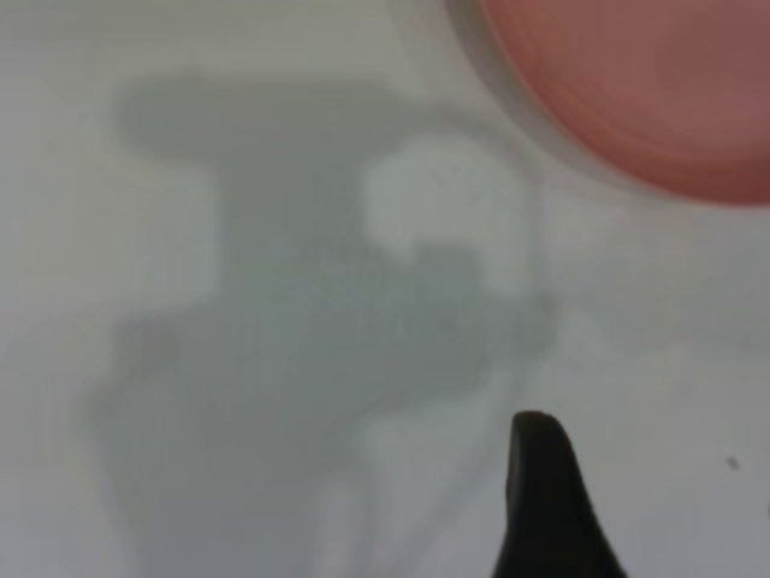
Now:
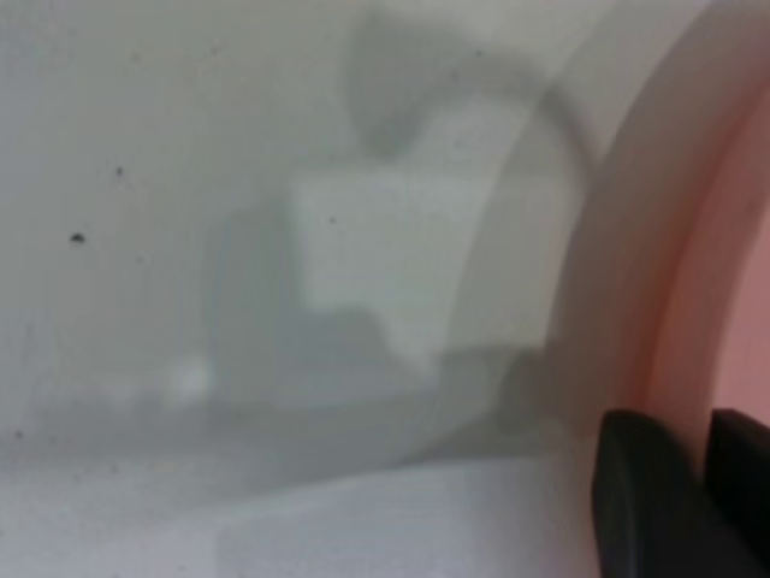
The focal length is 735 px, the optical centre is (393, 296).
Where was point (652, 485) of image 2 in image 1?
on the gripper
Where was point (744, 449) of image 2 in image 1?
on the gripper
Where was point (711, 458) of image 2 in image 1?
on the gripper
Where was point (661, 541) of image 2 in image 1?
on the gripper
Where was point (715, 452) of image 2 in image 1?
on the gripper
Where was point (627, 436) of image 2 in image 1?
on the gripper
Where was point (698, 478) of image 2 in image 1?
on the gripper
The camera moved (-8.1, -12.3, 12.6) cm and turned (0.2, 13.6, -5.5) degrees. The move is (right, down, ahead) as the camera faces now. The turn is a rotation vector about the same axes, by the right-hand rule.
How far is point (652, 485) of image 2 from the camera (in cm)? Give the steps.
In image 1: it moves with the camera, so can't triangulate
Estimated depth ≈ 10.0 cm
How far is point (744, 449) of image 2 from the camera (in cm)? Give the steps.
In image 1: it moves with the camera, so can't triangulate
Estimated depth ≈ 10.9 cm
